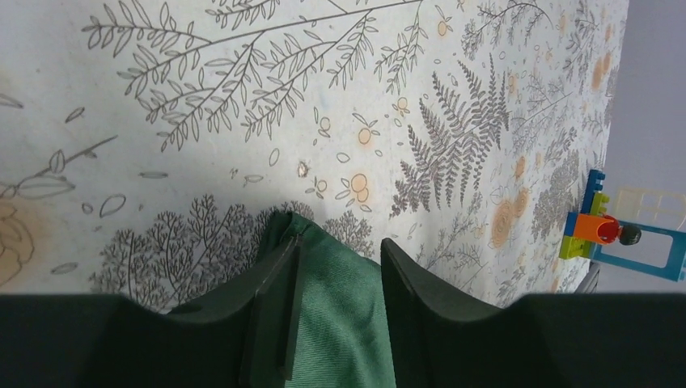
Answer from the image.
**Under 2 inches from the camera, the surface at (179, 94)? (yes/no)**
no

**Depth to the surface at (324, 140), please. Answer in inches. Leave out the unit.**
6.3

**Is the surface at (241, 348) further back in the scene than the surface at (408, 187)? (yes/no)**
no

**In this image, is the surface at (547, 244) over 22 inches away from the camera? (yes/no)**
no

